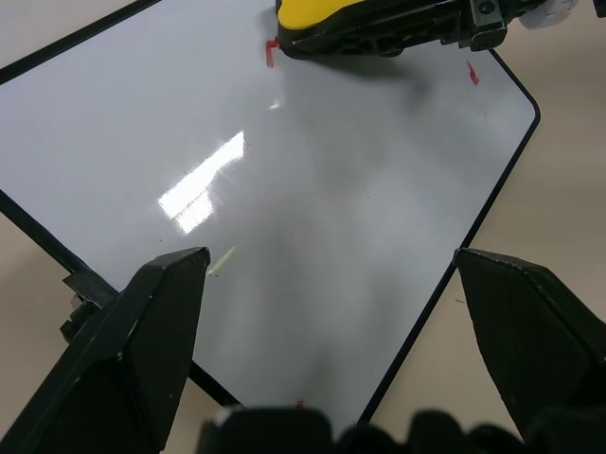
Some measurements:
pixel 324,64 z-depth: 19.4 centimetres.
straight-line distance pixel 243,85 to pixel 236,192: 5.4 centimetres.
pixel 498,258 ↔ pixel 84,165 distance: 13.9 centimetres.
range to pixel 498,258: 8.8 centimetres.
